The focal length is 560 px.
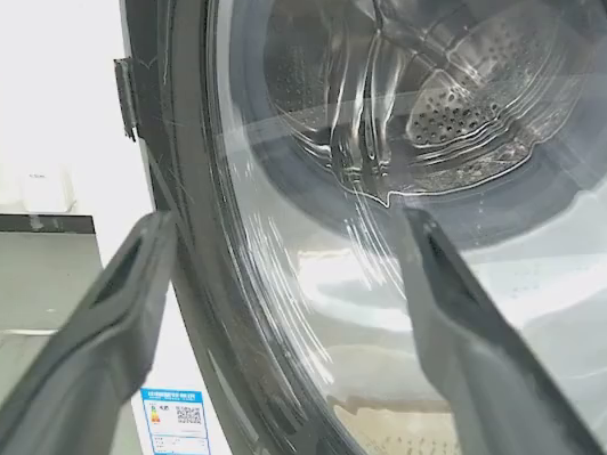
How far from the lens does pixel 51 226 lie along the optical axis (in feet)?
3.900

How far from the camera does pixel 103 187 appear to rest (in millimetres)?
483

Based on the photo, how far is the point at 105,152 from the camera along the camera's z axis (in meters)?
0.461

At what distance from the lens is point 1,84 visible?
1024mm

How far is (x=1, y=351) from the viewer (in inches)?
34.61

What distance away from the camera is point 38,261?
1097 mm

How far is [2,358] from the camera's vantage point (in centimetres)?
86.5

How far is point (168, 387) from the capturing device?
0.600 m
